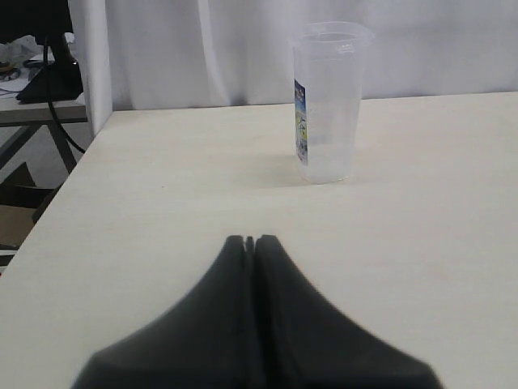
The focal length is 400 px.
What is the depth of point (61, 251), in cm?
40.0
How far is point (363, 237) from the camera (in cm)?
39.5
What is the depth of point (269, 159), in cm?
52.9
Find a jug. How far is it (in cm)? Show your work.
Position in the image: (328, 98)
Opposite edges: (308, 181), (336, 21)
Size in the image = √((336 − 308)² + (181 − 21)²) = 162 px
Actual size ≈ 18.3 cm
Depth = focal length × actual size / size in the image = 400 × 18.3 / 162 = 45.2 cm
